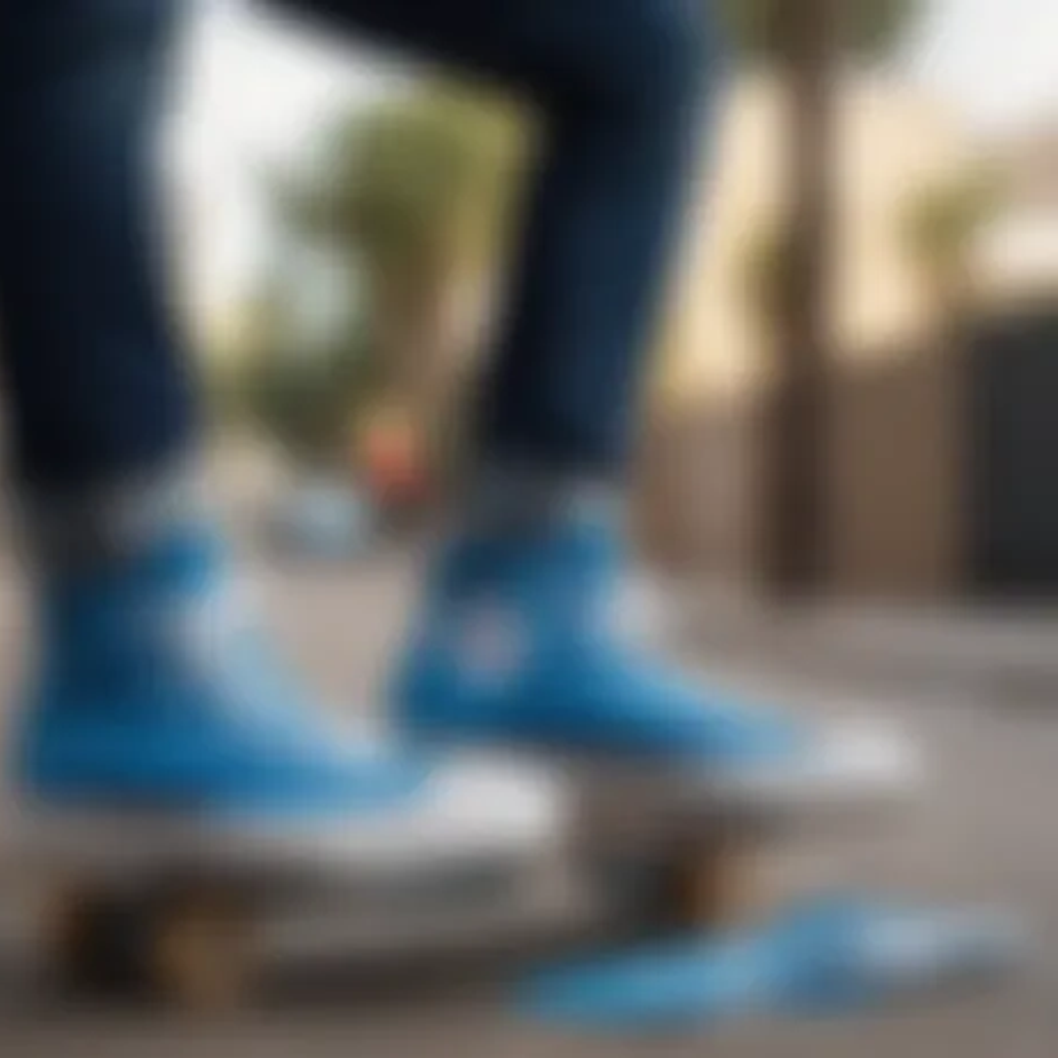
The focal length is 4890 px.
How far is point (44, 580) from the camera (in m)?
2.662
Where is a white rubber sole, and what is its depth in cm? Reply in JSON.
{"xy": [324, 848], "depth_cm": 260.7}
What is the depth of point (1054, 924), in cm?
278.9
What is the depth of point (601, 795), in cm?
278.2
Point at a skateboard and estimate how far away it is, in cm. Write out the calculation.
Location: (269, 889)
Edges: (42, 924), (887, 807)
Size in pixels = √((887 − 42)² + (924 − 807)²) = 853 px
True size ≈ 46.6 cm
Depth = focal length × true size / size in pixels = 4890 × 46.6 / 853 = 267.1 cm
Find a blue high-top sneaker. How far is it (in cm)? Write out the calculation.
Location: (230, 736)
Edges: (42, 658), (527, 855)
Size in pixels = √((527 − 42)² + (855 − 658)²) = 523 px
True size ≈ 28.1 cm
Depth = focal length × true size / size in pixels = 4890 × 28.1 / 523 = 262.7 cm
